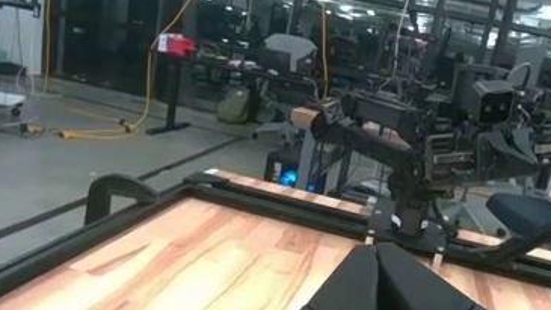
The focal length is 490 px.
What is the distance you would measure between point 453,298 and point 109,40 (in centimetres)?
557.6

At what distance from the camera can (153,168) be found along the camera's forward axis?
3.766 meters

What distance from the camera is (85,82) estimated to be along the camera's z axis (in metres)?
5.337

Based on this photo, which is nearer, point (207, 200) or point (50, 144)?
point (207, 200)

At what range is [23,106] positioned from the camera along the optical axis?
15.329 ft

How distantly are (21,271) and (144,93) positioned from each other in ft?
16.023

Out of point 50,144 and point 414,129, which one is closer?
point 414,129

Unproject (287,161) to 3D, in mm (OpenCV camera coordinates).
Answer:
(78, 36, 2818)

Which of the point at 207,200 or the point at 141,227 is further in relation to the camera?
the point at 207,200

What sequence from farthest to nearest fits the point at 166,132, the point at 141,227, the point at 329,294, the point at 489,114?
1. the point at 166,132
2. the point at 141,227
3. the point at 489,114
4. the point at 329,294

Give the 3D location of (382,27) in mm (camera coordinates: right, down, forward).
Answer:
(1051, -1232, 4713)

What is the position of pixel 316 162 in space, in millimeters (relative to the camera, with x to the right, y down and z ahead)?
(216, 40, 2511)

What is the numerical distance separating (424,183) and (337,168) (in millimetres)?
2494

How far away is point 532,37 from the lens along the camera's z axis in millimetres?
4298

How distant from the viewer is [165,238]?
669 millimetres

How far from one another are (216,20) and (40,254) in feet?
15.461

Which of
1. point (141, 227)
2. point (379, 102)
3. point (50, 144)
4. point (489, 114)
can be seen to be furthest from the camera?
point (50, 144)

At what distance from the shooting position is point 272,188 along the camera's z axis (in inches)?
36.97

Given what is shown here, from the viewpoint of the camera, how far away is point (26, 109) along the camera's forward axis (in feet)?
15.367

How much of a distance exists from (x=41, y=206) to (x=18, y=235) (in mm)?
392

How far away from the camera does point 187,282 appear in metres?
0.566

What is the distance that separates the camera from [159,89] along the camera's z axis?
5.181 m

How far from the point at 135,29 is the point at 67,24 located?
749 mm
